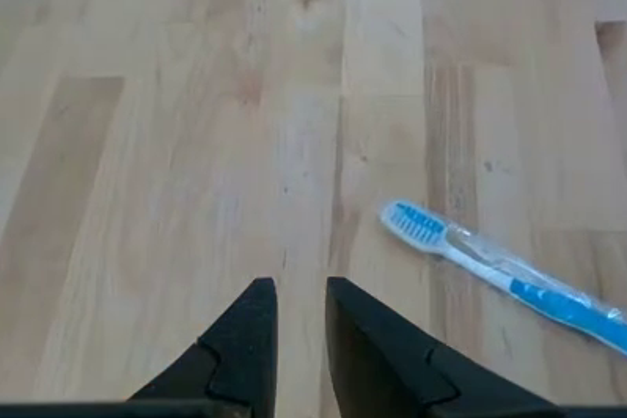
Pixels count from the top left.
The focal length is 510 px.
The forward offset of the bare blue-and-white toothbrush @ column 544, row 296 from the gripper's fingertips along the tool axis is 10.2 centimeters.
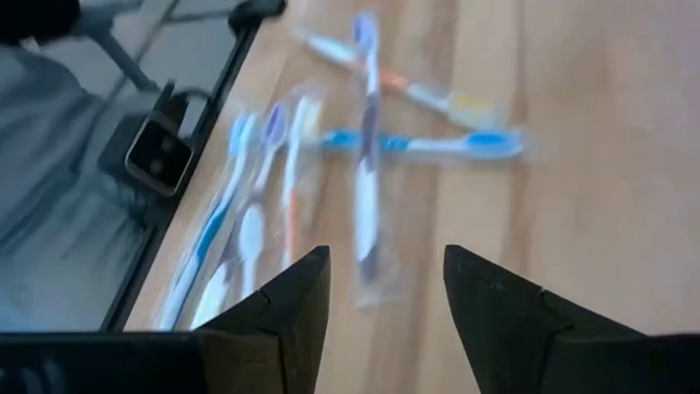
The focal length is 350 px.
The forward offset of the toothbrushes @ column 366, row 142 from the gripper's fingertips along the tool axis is 13.7 centimeters.
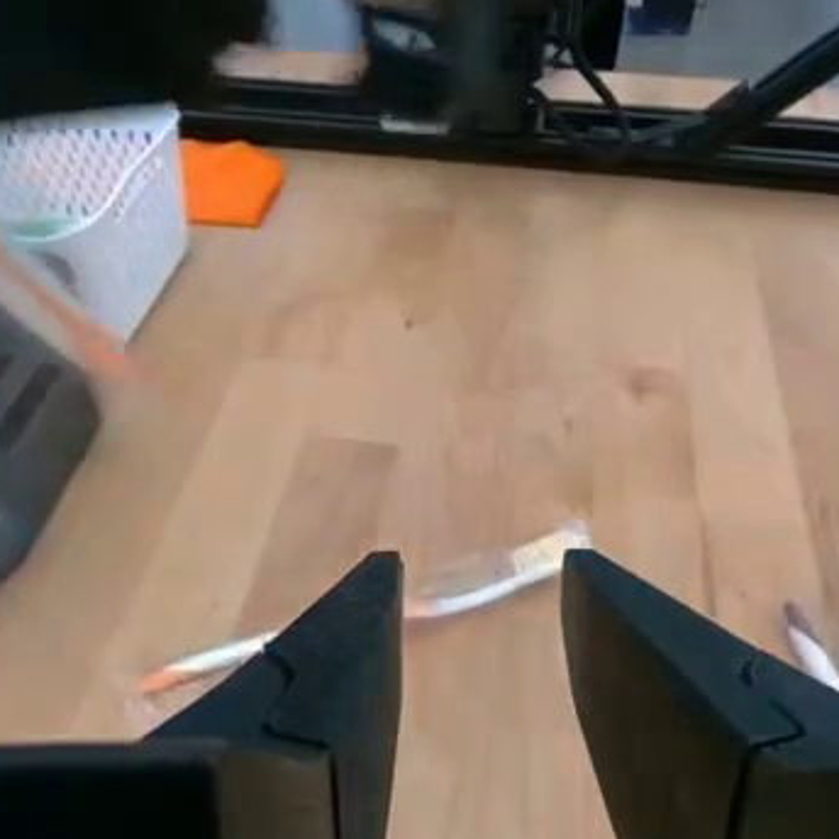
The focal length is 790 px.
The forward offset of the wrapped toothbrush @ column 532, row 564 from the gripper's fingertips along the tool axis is 20.0 centimeters.
